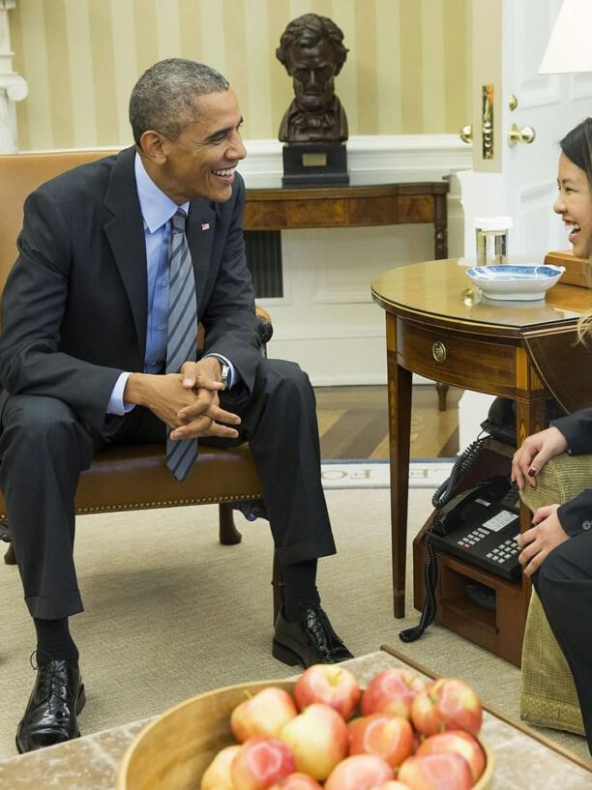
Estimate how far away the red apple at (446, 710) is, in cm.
129.4
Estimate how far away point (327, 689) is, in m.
1.337
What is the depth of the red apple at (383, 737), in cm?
125.4
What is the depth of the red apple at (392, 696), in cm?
132.3
